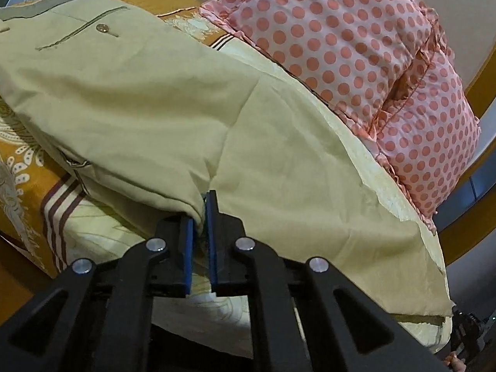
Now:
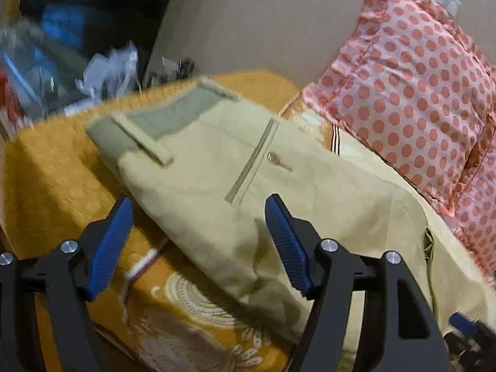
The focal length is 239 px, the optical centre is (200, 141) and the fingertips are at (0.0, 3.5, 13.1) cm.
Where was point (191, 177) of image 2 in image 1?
[17, 37]
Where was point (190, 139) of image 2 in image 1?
[36, 20]
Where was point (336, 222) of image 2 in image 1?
[150, 72]
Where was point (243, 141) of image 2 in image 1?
[78, 18]
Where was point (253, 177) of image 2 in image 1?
[71, 38]
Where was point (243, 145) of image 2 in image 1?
[78, 21]
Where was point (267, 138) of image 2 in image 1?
[105, 16]
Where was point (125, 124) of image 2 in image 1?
out of view
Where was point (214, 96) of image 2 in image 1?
out of view
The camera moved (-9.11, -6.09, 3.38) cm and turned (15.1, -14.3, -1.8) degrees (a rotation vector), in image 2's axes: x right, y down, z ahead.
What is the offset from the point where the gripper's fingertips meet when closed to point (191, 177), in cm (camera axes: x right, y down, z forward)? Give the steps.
Match in image 1: (17, 37)
Lens distortion: too large to triangulate
Depth by eye: about 13.4 cm
Right of the camera = (x - centre x) * depth / focal length = (191 - 200) * 13.4 / 239 = -0.5 cm
Down from the camera = (y - centre y) * depth / focal length = (177 - 141) * 13.4 / 239 = 2.0 cm
Offset = (right, down, depth) - fingertips = (-0.5, 2.0, 13.4) - (0.0, 3.5, 13.1) = (-0.5, -1.5, 0.3) cm
Between the fingers? maybe
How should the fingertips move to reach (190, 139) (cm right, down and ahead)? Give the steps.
Match in image 1: (36, 20)
Lens distortion: too large to triangulate
Depth by eye: about 16.7 cm
Right of the camera = (x - centre x) * depth / focal length = (190 - 200) * 16.7 / 239 = -0.7 cm
Down from the camera = (y - centre y) * depth / focal length = (139 - 141) * 16.7 / 239 = -0.1 cm
Offset = (right, down, depth) - fingertips = (-0.7, -0.1, 16.7) - (0.0, 3.5, 13.1) = (-0.7, -3.6, 3.6) cm
Between the fingers? no
